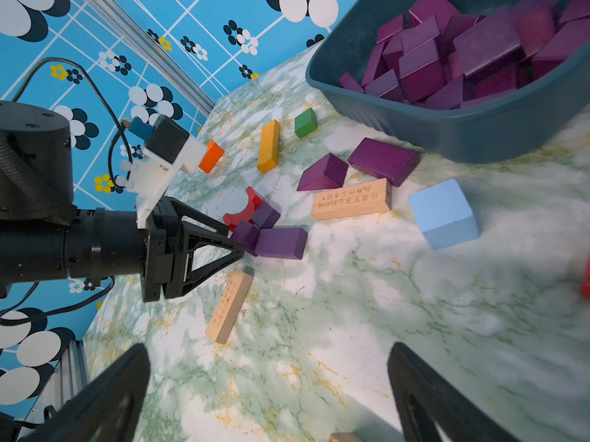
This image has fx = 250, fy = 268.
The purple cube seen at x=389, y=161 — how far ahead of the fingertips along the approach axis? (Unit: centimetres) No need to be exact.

16

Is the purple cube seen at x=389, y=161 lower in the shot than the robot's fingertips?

no

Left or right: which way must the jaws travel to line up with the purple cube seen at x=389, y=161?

right

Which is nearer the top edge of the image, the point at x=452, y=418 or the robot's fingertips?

the robot's fingertips

